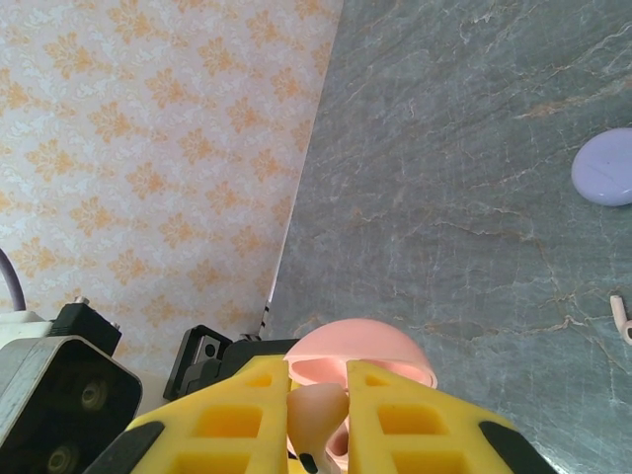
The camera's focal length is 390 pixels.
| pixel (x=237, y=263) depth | 27.9 inches |
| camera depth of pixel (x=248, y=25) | 24.4 inches |
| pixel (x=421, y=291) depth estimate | 15.1 inches |
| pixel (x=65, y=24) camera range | 20.0 inches |
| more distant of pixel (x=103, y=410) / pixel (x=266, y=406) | pixel (x=103, y=410) |
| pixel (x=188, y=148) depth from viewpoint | 24.4 inches |
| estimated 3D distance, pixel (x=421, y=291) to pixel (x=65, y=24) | 22.3 inches |
